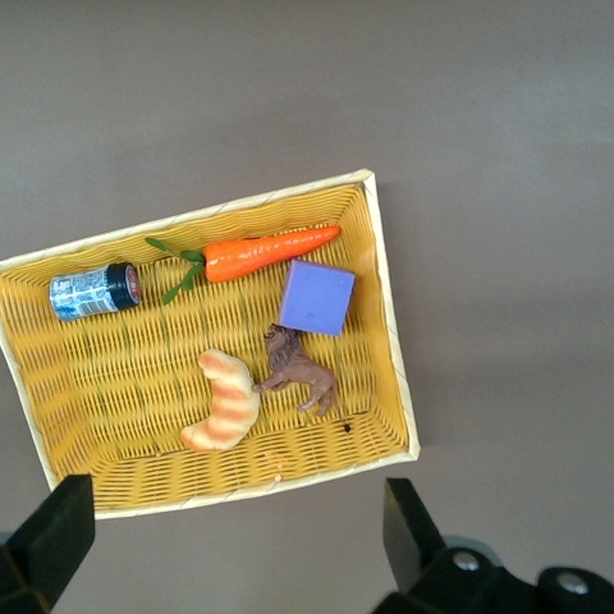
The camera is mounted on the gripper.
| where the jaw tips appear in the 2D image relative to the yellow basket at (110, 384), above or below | below |
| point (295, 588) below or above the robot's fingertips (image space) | below |
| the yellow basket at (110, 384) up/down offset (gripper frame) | down 2.8 inches |
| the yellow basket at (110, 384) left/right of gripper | left |
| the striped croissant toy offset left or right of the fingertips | left 1.1 inches |
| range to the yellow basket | 21.8 inches |
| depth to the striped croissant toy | 20.4 inches |
